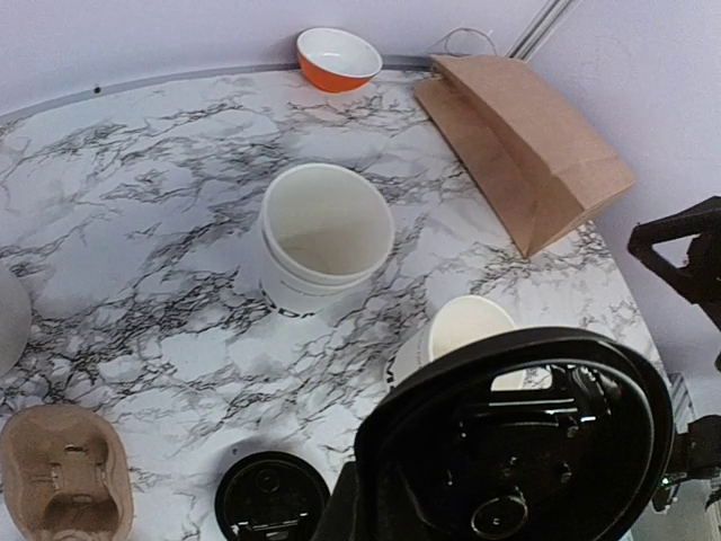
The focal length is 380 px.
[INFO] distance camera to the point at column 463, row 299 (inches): 10.8
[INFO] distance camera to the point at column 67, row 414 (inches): 7.7
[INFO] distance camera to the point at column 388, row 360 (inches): 13.9
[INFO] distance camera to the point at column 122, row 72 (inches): 14.6
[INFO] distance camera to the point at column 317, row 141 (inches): 17.1
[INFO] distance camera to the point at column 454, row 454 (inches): 3.6
